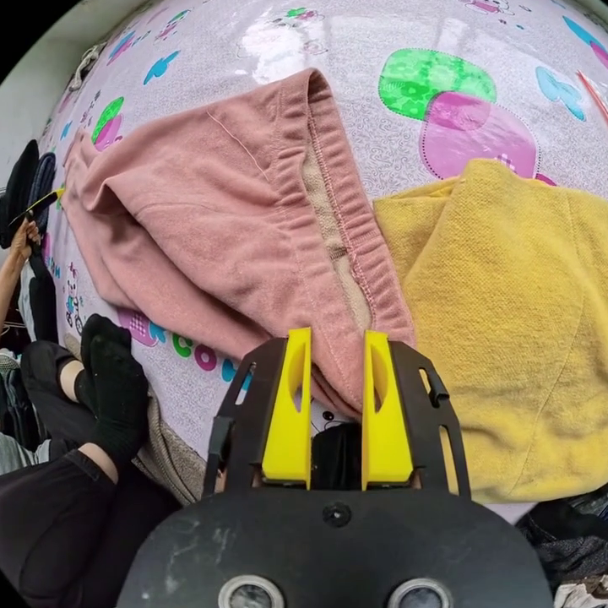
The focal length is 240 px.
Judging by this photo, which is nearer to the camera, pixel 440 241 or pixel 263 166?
pixel 440 241

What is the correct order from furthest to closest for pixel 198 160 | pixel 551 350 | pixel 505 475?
pixel 198 160, pixel 505 475, pixel 551 350

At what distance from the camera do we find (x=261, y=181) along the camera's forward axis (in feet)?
1.303

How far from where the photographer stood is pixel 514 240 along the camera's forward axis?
0.662ft

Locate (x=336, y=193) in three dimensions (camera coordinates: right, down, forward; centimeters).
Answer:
(4.6, -17.2, 35.2)

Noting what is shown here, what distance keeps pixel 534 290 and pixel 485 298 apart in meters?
0.065

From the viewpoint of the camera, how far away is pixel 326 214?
1.185ft

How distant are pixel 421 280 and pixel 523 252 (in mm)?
131

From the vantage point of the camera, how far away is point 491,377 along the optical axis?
8.25 inches

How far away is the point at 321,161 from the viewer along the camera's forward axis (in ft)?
1.185

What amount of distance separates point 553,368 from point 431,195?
0.299 m

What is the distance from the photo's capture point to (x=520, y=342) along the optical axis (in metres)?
0.192

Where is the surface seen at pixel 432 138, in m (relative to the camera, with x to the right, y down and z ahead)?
(0.196, -0.279, 0.305)

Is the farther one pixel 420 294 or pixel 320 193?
pixel 320 193

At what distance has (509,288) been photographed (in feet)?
0.641

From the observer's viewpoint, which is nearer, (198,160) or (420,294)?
(420,294)

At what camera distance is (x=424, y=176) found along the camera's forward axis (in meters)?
0.318

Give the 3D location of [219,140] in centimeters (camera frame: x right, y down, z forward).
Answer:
(-17.4, -31.9, 40.3)

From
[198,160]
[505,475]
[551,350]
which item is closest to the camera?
[551,350]

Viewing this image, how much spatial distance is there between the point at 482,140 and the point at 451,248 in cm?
25.4

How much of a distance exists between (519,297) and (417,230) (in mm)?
162

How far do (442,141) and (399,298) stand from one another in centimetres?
28.3

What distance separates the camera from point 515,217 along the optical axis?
209mm
